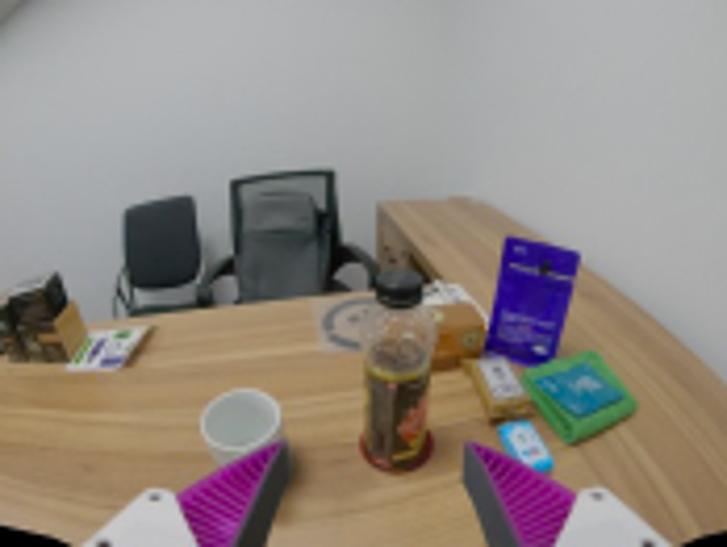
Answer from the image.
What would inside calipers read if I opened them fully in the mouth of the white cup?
8 cm.

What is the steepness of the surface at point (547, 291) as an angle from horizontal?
81 degrees.

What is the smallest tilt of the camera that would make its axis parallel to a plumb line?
65 degrees.

